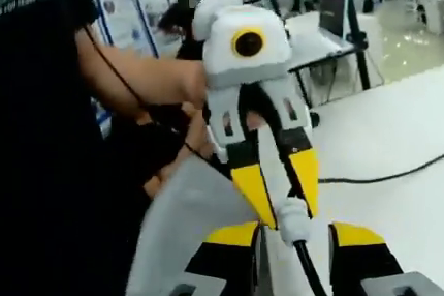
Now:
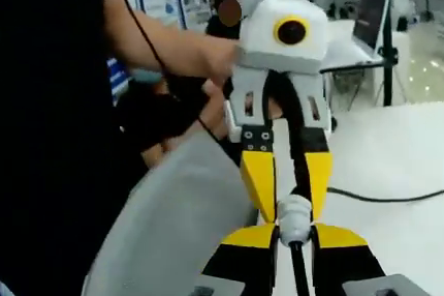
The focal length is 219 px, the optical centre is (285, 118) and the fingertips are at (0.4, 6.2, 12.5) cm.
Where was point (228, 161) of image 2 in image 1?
[223, 179]
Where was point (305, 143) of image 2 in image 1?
[286, 146]
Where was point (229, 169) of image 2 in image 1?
[226, 187]
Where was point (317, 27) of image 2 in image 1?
[273, 33]
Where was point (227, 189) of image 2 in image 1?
[228, 207]
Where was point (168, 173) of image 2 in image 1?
[170, 202]
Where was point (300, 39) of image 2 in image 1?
[260, 49]
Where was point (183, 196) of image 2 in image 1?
[188, 222]
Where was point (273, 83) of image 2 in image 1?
[246, 95]
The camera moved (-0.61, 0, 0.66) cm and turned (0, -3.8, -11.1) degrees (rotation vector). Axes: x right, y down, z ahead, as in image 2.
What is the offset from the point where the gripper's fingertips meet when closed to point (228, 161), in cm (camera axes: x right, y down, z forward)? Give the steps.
Match in image 1: (223, 179)
Lens distortion: small
Corrected for the turn = (223, 179) rotated by (0, 3.8, 11.1) degrees = (228, 166)
Shift in y = 166 - 161 = 5 px, too small to triangulate
Depth ≈ 37.4 cm
Right of the camera ≈ -10.1 cm
Down from the camera ≈ 7.6 cm
Offset = (right, down, depth) - fingertips = (-10.1, 7.6, 37.4) - (0.4, 6.2, 12.5) = (-10.5, 1.4, 24.9) cm
Is that point where the fingertips would close? no
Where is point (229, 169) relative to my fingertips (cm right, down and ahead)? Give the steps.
Match in image 1: (226, 187)
Lens distortion: small
Corrected for the turn = (226, 187) rotated by (0, 3.8, 11.1) degrees = (229, 175)
Shift in y = 175 - 169 = 6 px, too small to triangulate
Depth ≈ 37.0 cm
Right of the camera ≈ -9.8 cm
Down from the camera ≈ 8.8 cm
Offset = (right, down, depth) - fingertips = (-9.8, 8.8, 37.0) - (0.4, 6.2, 12.5) = (-10.2, 2.6, 24.5) cm
Is that point where the fingertips would close? no
